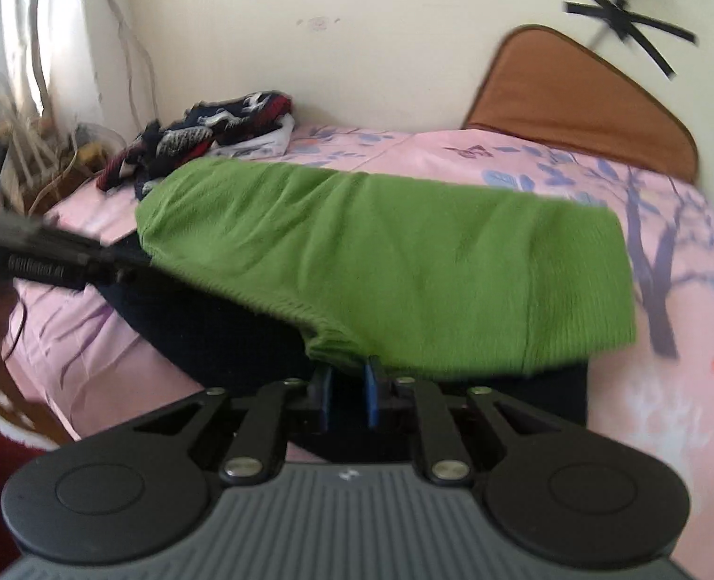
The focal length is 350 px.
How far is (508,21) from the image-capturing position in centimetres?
34.7

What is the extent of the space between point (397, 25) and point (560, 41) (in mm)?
241

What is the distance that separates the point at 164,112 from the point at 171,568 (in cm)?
100.9

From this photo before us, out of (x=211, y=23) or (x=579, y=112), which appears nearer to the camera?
(x=579, y=112)

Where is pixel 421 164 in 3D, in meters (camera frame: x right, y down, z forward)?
(0.075, -0.146, 0.389)

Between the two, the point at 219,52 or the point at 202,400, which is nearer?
the point at 202,400

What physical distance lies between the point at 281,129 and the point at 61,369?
1.690 ft

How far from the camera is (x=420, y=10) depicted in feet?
1.29

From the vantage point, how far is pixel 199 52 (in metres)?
0.61

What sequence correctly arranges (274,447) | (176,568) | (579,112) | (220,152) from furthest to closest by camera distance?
(220,152), (579,112), (274,447), (176,568)

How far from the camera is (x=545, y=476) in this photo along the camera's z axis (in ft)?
0.17

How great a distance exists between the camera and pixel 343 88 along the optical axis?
1.718ft

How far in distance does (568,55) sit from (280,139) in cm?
46.5

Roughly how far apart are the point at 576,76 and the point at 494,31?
0.13m

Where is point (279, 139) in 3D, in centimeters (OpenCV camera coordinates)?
(-12.7, -24.9, 53.8)

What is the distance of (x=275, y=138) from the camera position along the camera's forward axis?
0.54 meters

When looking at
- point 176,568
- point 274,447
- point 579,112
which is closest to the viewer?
point 176,568

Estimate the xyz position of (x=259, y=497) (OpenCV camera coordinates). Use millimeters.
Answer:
(-16, 34, 49)

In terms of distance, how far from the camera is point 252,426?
0.231ft

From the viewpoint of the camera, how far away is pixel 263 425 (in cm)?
7.2

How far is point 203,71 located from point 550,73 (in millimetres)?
692

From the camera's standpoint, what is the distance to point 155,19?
0.59 meters

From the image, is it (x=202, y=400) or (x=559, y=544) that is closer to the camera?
(x=559, y=544)
